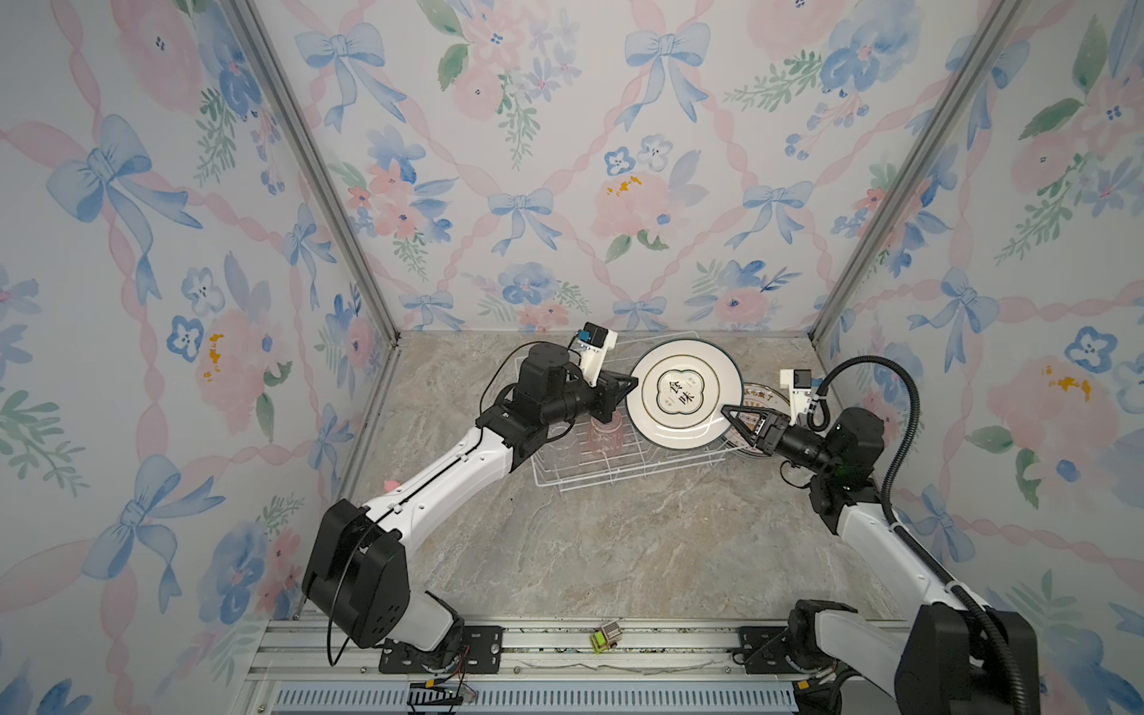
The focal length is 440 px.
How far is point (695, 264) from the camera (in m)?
1.103
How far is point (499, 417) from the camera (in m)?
0.599
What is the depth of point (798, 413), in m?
0.712
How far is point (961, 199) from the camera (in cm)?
80.6
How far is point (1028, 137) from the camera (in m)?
0.681
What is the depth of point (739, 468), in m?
0.976
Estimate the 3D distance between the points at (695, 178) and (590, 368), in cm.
52.9
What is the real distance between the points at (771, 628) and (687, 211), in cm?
84.1
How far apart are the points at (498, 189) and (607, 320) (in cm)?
44.6
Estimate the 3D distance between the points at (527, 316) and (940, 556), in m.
1.042
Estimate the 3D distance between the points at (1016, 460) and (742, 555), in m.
0.456
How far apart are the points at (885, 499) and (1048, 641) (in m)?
0.385
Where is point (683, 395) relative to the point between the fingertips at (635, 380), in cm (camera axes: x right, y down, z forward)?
8.4, 2.7, 1.2
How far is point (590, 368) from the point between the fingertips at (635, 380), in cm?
10.8
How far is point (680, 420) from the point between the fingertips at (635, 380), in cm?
11.0
